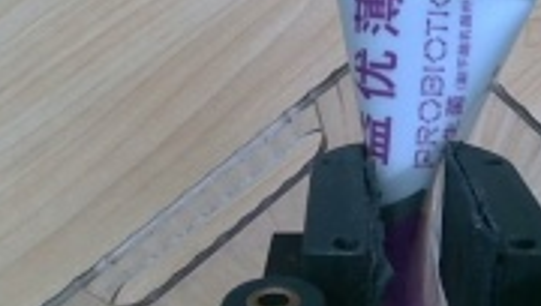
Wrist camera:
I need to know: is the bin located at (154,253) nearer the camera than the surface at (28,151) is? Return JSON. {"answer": true}
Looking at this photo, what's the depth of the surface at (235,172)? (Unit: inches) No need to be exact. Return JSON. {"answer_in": 5}
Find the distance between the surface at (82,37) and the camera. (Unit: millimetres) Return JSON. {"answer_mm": 299}
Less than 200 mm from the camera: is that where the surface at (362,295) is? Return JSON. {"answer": true}
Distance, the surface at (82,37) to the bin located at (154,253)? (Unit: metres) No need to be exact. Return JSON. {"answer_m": 0.20}
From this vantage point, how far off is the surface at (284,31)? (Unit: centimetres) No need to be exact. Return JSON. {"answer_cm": 28}
